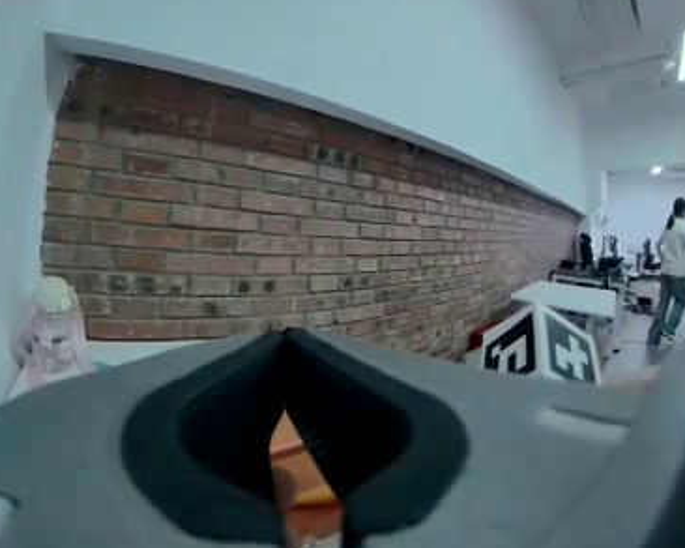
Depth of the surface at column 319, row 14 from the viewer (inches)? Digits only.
21.4

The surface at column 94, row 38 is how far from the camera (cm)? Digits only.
27.0

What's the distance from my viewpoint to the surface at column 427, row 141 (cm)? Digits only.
95.5

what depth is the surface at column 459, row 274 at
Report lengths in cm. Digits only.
149.1

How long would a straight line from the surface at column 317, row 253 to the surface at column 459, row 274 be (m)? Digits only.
0.915

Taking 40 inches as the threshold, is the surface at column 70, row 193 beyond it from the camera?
no

